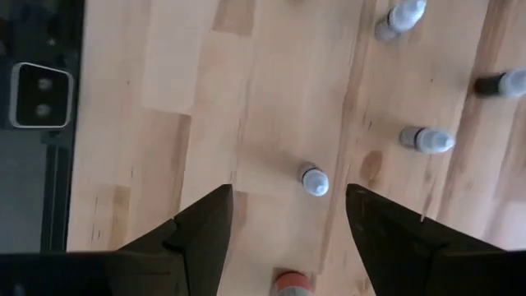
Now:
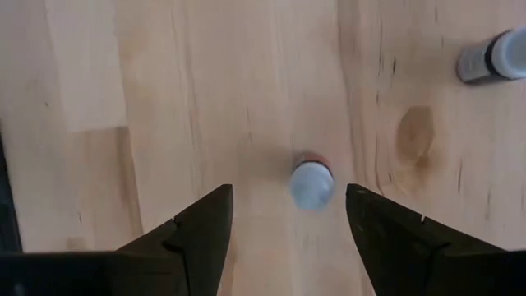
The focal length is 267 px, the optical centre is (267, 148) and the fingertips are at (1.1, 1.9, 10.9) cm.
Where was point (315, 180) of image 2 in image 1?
[321, 181]
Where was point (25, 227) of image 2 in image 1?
[79, 167]
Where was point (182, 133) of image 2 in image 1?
[231, 132]
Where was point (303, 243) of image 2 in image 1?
[294, 218]
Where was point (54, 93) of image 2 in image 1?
[136, 75]
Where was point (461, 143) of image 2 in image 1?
[393, 176]
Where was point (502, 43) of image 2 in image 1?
[423, 133]
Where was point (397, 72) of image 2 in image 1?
[371, 129]
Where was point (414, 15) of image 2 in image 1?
[387, 100]
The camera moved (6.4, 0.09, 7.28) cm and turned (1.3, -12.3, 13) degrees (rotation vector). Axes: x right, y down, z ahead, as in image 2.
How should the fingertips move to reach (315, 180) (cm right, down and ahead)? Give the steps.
Match in image 1: (321, 181)
Lens distortion: small
Corrected for the turn = (321, 181) rotated by (-1.3, 12.3, -13) degrees = (392, 169)
Parallax in x = 392 - 315 = 77 px
Pixels from centre = 392 - 267 = 125 px
Depth = (focal length × move right - pixels from centre × move ahead) / parallax = (267 × 6.4 - 125 × 7.28) / 77 = (1708.8 - 910) / 77 = 798.8 / 77 = 10.4 cm
Right of the camera = (x - centre x) × depth / focal length = (315 - 267) × 10.4 / 267 = 1.9 cm
Down from the camera = (y - centre y) × depth / focal length = (180 - 148) × 10.4 / 267 = 1.2 cm
From the fingertips = (right, down, depth) - fingertips = (1.9, 1.2, 10.4) - (1.1, 1.9, 10.9) = (0.8, -0.7, -0.5) cm
Between the fingers? yes
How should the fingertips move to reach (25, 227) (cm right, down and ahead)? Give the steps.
Match in image 1: (79, 167)
Lens distortion: small
Corrected for the turn = (79, 167) rotated by (-1.3, 12.3, -13) degrees = (162, 202)
Parallax in x = 162 - 25 = 137 px
Pixels from centre = 162 - 267 = -105 px
Depth = (focal length × move right - pixels from centre × move ahead) / parallax = (267 × 6.4 - (-105) × 7.28) / 137 = (1708.8 - (-764.4)) / 137 = 2473.2 / 137 = 18.1 cm
Right of the camera ≈ -16.6 cm
Down from the camera ≈ 5.4 cm
From the fingertips = (right, down, depth) - fingertips = (-16.6, 5.4, 18.1) - (1.1, 1.9, 10.9) = (-17.7, 3.5, 7.2) cm
Between the fingers? no
